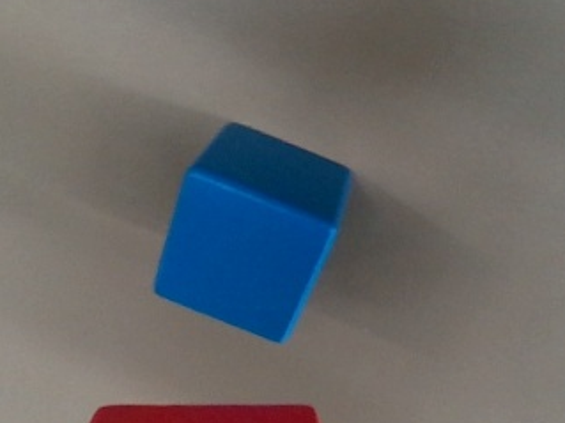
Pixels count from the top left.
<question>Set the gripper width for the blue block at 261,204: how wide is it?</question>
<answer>4.9 centimeters</answer>
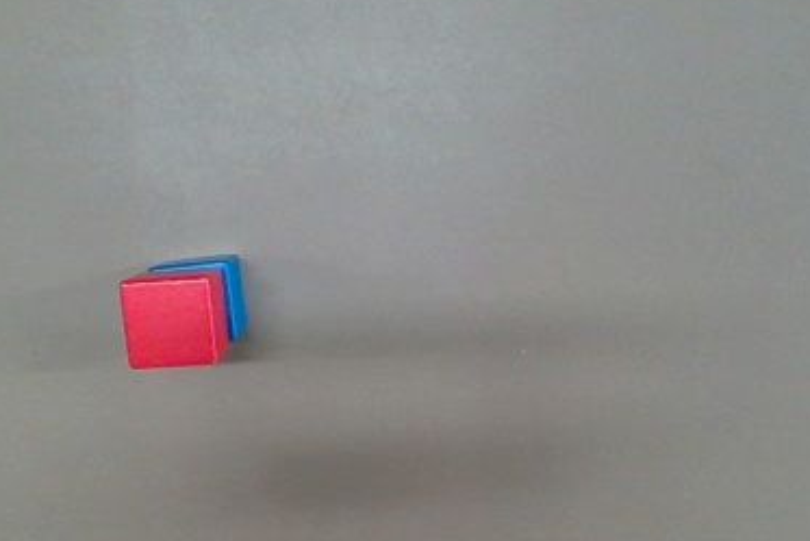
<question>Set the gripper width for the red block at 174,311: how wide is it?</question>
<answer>5.3 centimeters</answer>
